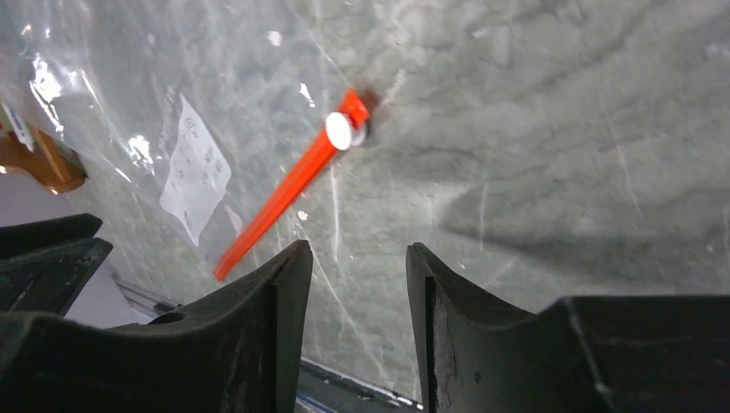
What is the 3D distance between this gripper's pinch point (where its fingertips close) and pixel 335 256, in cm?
6.9

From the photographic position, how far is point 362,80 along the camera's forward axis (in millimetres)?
146

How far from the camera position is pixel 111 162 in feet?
1.240

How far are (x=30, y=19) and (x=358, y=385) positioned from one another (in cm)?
41.6

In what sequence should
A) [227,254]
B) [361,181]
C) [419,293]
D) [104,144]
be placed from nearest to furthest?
[419,293]
[361,181]
[227,254]
[104,144]

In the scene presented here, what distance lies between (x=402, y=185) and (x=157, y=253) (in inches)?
15.09

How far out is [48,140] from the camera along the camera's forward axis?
0.417 meters

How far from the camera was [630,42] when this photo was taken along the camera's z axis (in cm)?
9.2

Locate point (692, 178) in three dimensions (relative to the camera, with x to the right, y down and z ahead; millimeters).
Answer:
(85, -7, 98)

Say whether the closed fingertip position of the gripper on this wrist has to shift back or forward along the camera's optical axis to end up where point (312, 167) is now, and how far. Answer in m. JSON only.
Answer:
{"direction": "forward", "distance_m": 0.034}

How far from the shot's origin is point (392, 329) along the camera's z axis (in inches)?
8.45

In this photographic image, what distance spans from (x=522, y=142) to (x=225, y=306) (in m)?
0.099

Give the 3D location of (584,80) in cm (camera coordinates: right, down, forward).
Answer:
(5.9, -3.4, 10.2)

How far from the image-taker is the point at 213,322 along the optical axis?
68 millimetres

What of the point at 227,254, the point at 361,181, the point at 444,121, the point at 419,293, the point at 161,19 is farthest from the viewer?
the point at 227,254

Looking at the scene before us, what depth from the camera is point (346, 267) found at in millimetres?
213

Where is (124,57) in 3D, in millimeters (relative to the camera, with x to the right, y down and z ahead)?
(-171, -102, 255)

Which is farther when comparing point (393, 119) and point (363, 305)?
point (363, 305)

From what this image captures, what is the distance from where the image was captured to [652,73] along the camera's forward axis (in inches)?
3.64

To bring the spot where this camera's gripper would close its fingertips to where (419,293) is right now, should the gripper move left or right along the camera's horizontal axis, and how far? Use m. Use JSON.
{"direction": "right", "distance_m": 0.018}

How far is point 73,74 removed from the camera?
32.7 centimetres

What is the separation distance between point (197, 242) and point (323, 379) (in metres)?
0.165

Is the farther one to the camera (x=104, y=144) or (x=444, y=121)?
(x=104, y=144)

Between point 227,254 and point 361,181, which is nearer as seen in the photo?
point 361,181

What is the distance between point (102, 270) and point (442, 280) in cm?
76.1

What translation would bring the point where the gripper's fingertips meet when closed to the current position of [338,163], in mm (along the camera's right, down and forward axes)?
(-10, -38, 27)

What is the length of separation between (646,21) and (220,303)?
0.394 feet
